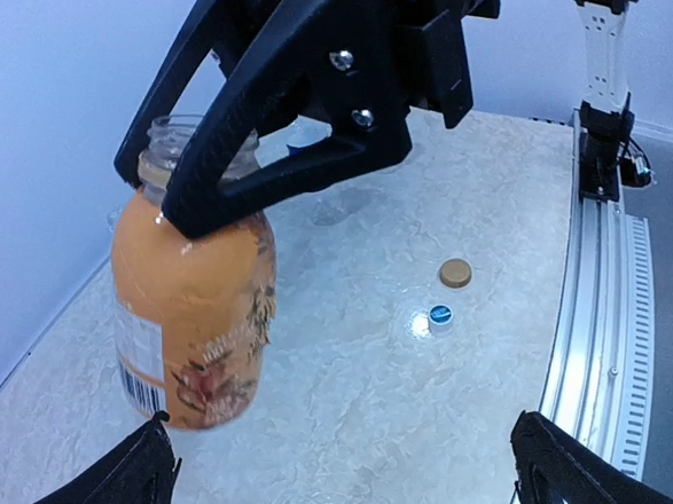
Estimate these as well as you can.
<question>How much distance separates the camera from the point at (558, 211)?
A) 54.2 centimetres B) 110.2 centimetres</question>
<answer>A</answer>
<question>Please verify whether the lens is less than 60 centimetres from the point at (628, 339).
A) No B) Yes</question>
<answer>B</answer>
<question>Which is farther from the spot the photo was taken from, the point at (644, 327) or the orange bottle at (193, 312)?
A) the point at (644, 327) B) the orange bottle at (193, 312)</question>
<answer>A</answer>
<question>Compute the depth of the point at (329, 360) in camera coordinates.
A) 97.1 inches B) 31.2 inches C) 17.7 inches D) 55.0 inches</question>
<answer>C</answer>
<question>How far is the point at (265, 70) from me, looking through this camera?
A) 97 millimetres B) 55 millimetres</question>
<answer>A</answer>
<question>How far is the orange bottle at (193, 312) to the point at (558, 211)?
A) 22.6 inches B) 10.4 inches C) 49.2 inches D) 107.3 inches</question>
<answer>A</answer>
